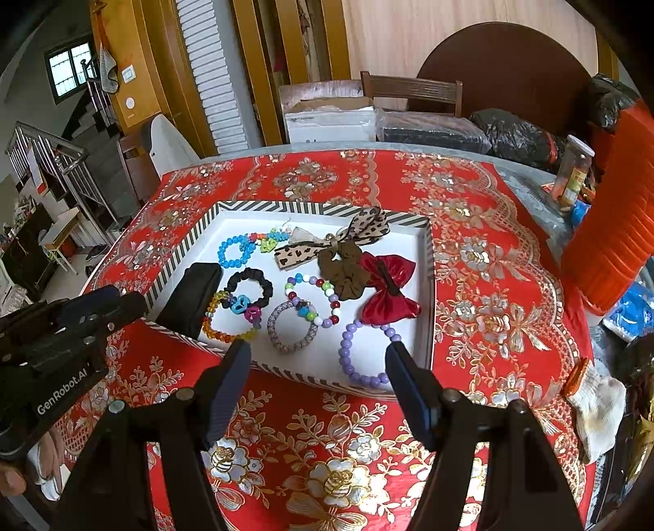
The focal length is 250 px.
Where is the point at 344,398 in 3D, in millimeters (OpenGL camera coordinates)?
(27, -109, -210)

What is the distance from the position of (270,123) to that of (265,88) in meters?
0.176

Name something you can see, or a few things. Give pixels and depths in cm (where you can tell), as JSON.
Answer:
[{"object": "striped-rim white tray", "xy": [427, 286], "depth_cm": 25.4}, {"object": "jar", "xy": [574, 172]}, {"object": "cloth", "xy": [597, 404]}, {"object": "black scrunchie", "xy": [249, 286], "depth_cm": 30.3}, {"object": "blue bead bracelet", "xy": [233, 249]}, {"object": "purple bead bracelet", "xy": [364, 353]}]

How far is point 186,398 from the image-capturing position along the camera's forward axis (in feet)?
0.234

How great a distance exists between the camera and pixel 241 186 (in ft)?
1.569

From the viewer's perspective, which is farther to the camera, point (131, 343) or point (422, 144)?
point (422, 144)

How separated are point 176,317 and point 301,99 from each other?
953 millimetres

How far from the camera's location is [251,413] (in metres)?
0.208

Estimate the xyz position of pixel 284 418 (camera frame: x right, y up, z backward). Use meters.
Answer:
(-0.028, -0.127, -0.204)

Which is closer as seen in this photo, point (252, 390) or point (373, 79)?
point (252, 390)

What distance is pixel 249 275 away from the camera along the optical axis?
294 millimetres

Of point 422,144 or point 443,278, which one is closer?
point 443,278

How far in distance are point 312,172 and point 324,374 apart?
39.6cm

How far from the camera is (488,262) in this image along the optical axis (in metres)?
0.283

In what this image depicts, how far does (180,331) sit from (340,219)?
25.1 cm

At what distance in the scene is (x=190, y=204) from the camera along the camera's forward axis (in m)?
0.471

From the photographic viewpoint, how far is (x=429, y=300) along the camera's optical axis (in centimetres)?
23.5

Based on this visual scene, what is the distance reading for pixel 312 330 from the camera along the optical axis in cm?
25.1
